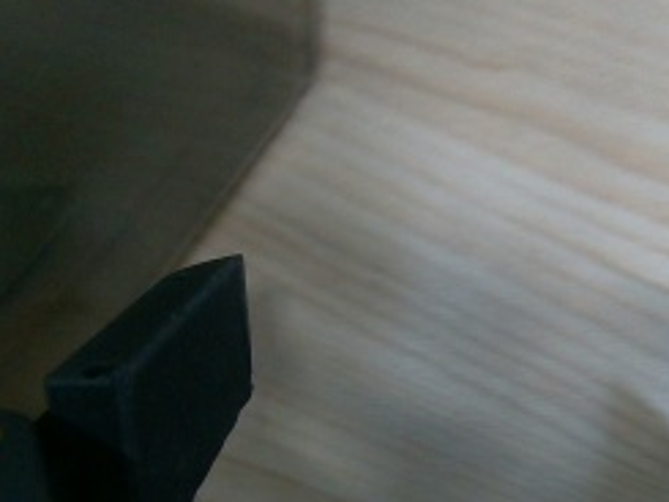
please estimate depth for the surface at [424, 492]
A. 9.9 centimetres B. 21.5 centimetres C. 4.6 centimetres D. 2.1 centimetres
=> A. 9.9 centimetres
Ranking the surface at [577, 47] and the surface at [378, 233] by distance from the camera, which comes out farther?
A. the surface at [378, 233] B. the surface at [577, 47]
=> B. the surface at [577, 47]
What depth would a depth sensor at the camera report for the surface at [121, 293]?
A. 5.9 centimetres B. 12.6 centimetres
=> B. 12.6 centimetres
Need to know if the surface at [113, 249] is further from the camera than the surface at [140, 372].
A. Yes B. No
=> A. Yes
What depth does the camera see the surface at [315, 184] at?
A. 28.8 centimetres B. 13.8 centimetres C. 3.1 centimetres D. 6.6 centimetres
=> B. 13.8 centimetres
how far is the surface at [424, 492] from the surface at [121, 293] in real life
A. 3.5 centimetres B. 7.2 centimetres
=> B. 7.2 centimetres
What is the true 3D distance from the surface at [378, 233] to the surface at [315, 184]?
A. 2.0 centimetres B. 0.9 centimetres
=> A. 2.0 centimetres
